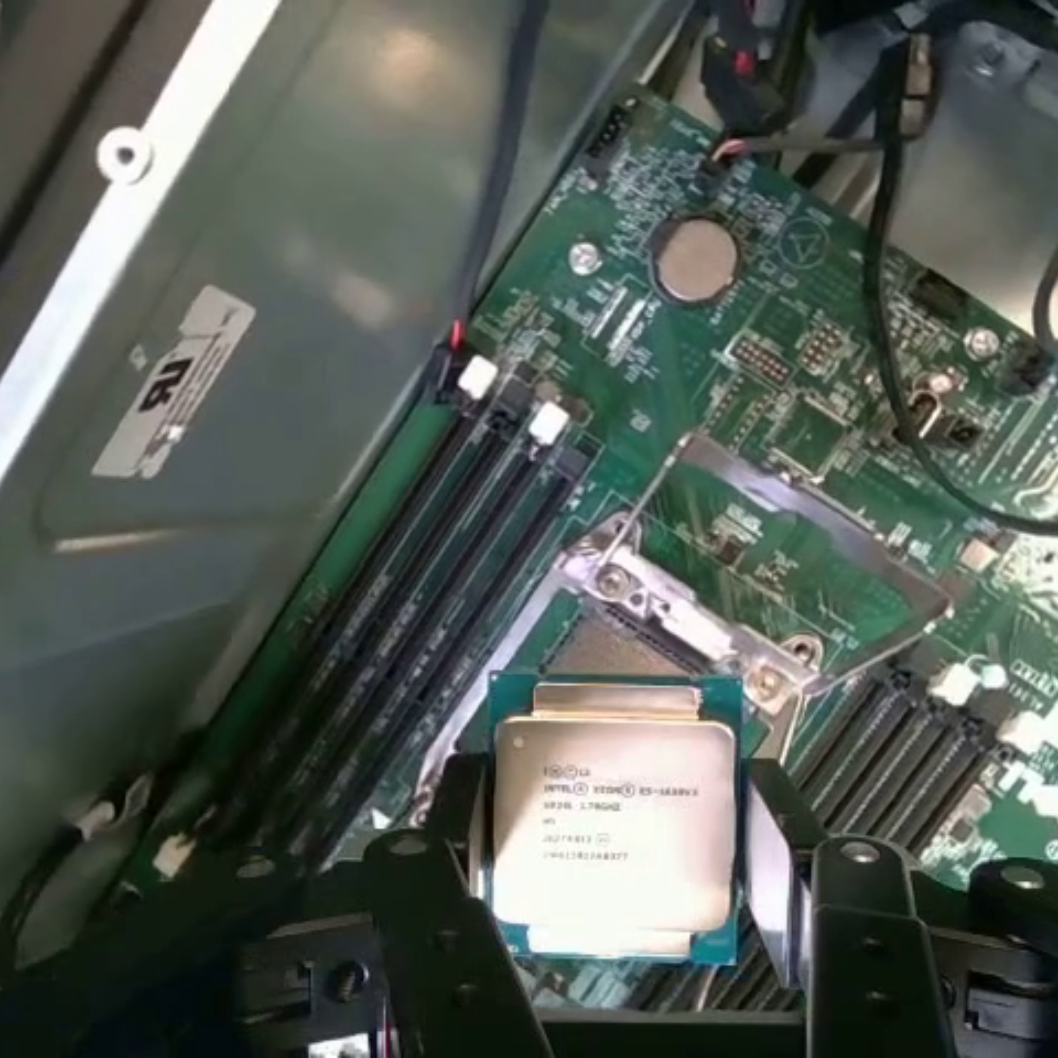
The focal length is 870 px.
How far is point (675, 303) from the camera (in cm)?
22.2
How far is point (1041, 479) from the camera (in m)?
0.22
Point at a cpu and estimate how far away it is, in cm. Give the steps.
Pixel: (616, 821)
Opposite edges: (609, 958), (618, 683)
Size in the image = sqrt((618 - 609)^2 + (958 - 683)^2) = 275 px
Actual size: about 4.3 cm
Depth = focal length * actual size / size in the image = 870 * 4.3 / 275 = 13.6 cm
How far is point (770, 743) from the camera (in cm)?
22.5
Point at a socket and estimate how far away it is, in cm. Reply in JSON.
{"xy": [616, 644], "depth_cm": 22.4}
